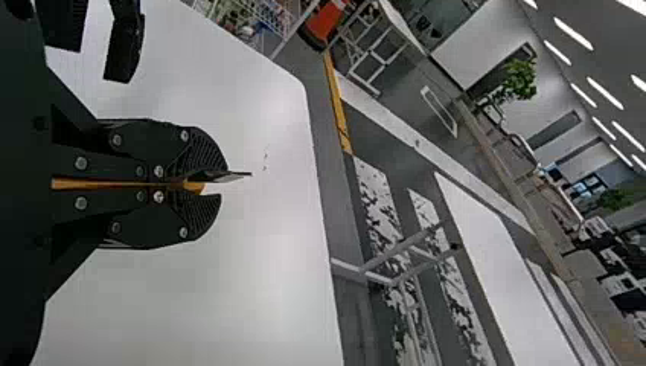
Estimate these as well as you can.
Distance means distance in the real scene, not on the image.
Prompt: How long would a straight line from pixel (468,151) to pixel (348,319) be? Roughly is fine.
Response: 4.9 m.

Prompt: Who's farther from the camera here, pixel (506,258) or pixel (348,319)?
Response: Pixel (348,319).

Prompt: Is pixel (456,269) out past 1 m from the camera?
Response: Yes.

Prompt: Can you tell how far pixel (332,191) is from the camera? Roughly is fine.
Response: 2.1 m.

Prompt: Let me know the depth of pixel (345,105). Roughly is fine.
Response: 3.1 m.

Prompt: What depth does the camera see pixel (468,151) at? Roughly is fine.
Response: 5.7 m.

Prompt: How far back from the lens is pixel (360,263)? Roughly is fine.
Response: 1.9 m.

Prompt: how far is pixel (332,191) from pixel (345,105) in real life
Roughly is fine.
Response: 1.3 m.

